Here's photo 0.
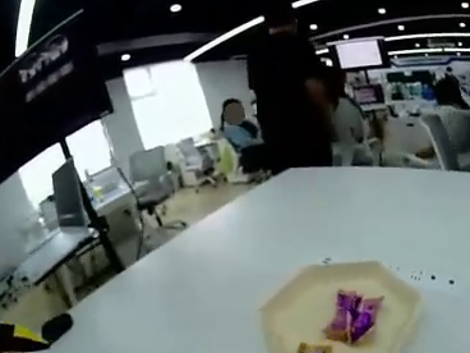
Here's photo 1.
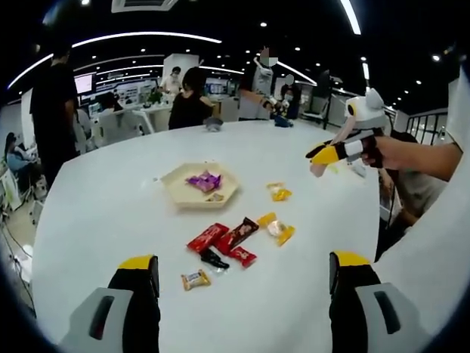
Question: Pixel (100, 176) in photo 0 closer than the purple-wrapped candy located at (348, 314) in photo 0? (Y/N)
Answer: N

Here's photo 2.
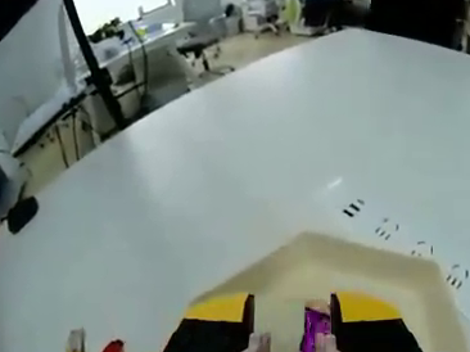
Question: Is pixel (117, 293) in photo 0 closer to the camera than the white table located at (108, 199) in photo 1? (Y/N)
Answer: N

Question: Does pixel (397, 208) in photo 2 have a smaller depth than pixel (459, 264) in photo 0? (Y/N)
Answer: Y

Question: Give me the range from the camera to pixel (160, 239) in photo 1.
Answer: 0.9 feet

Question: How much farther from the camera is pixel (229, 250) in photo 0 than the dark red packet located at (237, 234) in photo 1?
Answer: 1.1 feet

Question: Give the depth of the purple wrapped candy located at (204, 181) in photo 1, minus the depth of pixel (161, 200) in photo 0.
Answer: -7.4 feet

